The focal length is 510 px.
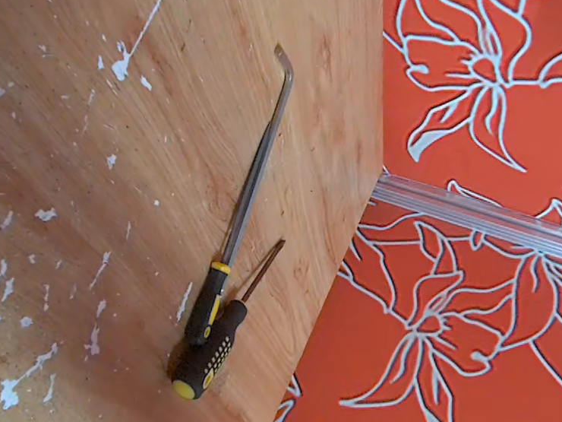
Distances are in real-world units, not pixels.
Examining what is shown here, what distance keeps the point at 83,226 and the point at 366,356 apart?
2.010 feet

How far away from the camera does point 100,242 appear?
0.914ft

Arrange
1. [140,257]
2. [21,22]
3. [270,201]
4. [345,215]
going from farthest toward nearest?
1. [345,215]
2. [270,201]
3. [140,257]
4. [21,22]

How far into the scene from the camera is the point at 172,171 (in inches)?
12.70

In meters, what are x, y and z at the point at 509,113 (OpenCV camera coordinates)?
(0.305, -0.119, 0.692)

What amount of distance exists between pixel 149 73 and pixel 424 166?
64.9cm

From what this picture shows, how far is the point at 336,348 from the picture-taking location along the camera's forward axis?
80.4 cm

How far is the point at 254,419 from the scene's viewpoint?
60.4 centimetres

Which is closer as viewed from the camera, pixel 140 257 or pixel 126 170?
pixel 126 170

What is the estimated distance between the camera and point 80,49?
0.234m

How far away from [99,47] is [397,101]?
58.5cm

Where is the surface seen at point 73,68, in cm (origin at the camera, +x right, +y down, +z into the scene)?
(-9.2, -5.8, 23.4)

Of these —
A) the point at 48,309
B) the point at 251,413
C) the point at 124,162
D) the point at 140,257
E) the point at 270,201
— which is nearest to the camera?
the point at 48,309

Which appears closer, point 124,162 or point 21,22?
point 21,22

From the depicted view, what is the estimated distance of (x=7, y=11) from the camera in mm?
199

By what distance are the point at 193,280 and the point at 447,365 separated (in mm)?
524

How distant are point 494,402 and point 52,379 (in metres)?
0.649

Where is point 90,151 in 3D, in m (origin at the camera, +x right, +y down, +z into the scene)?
(-0.093, -0.026, 0.255)

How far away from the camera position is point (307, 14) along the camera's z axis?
435 mm

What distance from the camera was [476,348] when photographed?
0.764m

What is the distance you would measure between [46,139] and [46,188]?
21 millimetres

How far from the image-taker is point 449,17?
62.3 centimetres
